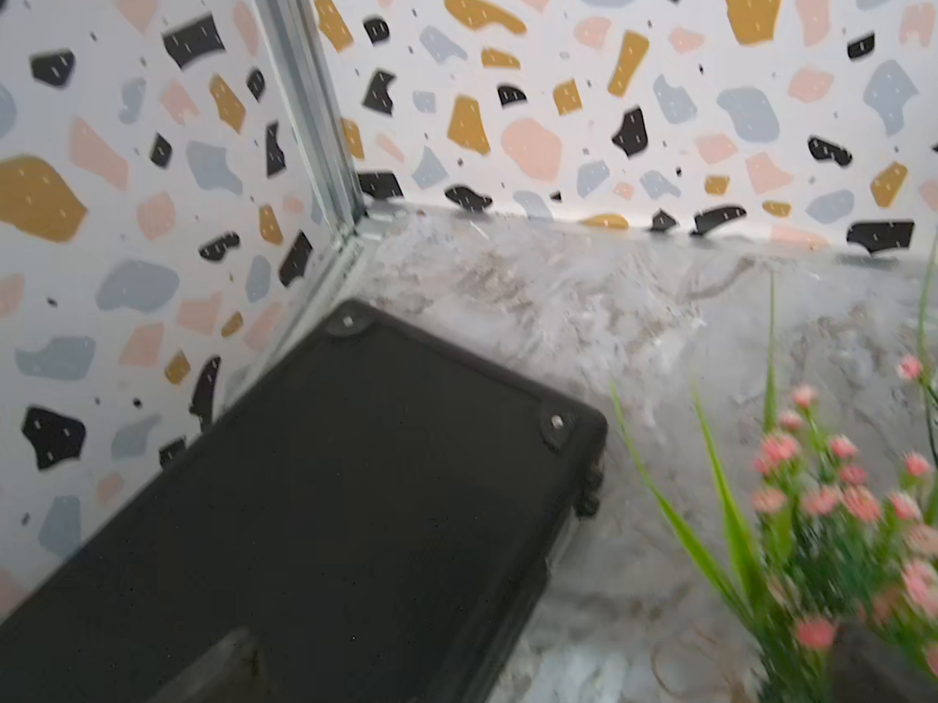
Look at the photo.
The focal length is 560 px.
**Question:** Estimate the straight-line distance from the gripper tips to the black case located at (292, 554). Answer in inches.
**Answer:** About 8.7 inches from the black case located at (292, 554).

